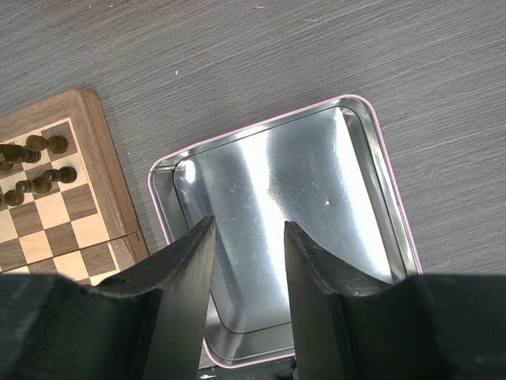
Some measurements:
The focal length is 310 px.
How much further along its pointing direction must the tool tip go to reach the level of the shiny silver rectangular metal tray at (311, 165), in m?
0.115 m
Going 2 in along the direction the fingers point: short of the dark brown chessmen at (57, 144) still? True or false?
true
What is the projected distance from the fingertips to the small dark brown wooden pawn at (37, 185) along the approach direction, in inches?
4.1 in
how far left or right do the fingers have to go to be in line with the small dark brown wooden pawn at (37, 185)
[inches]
left by 7.9 in
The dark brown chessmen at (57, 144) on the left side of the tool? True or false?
true
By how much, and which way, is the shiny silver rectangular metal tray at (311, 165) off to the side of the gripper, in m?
right by 0.054 m
